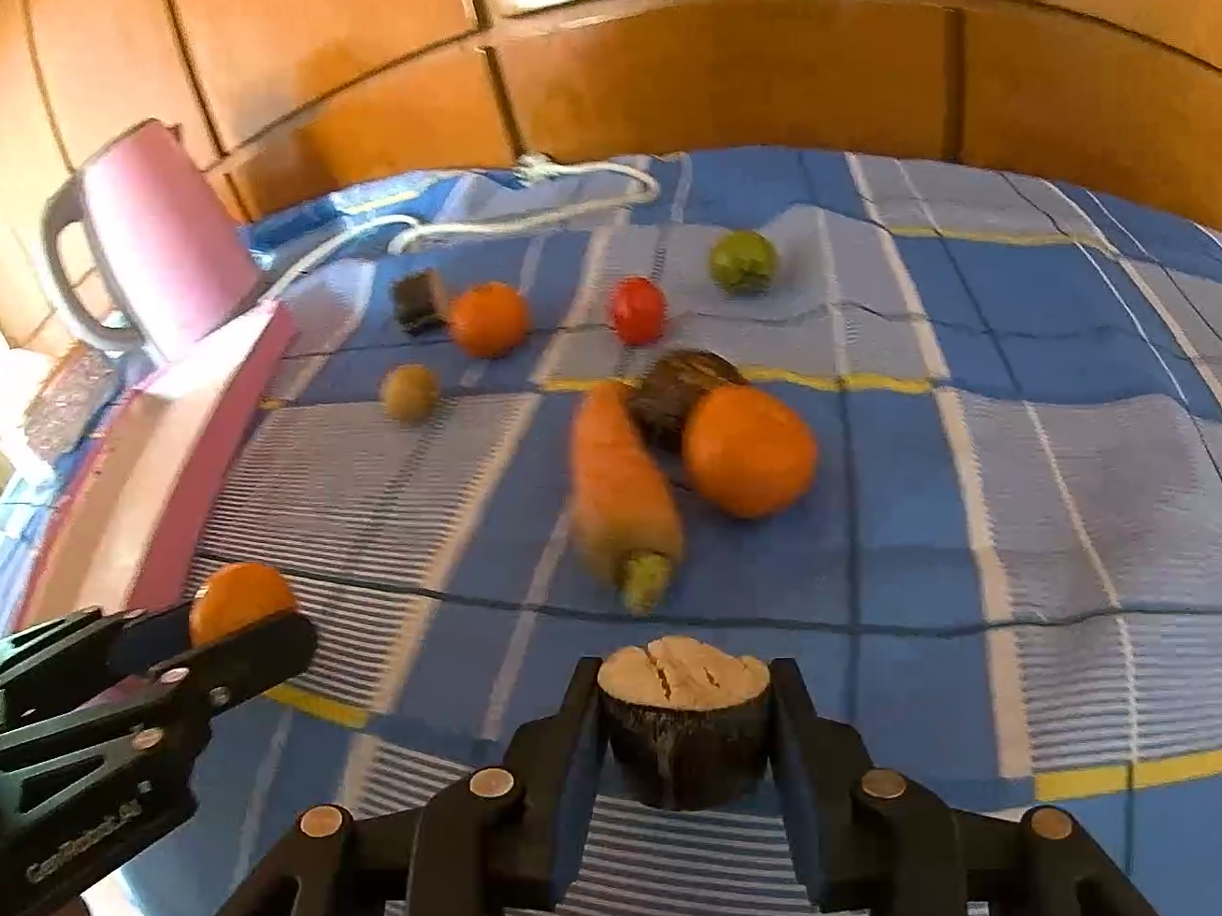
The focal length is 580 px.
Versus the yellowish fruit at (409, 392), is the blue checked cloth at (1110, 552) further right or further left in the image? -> right
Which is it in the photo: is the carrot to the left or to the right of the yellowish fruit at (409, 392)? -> right
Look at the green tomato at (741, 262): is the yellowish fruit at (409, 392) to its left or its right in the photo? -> left
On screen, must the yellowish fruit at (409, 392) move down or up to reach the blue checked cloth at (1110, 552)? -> down
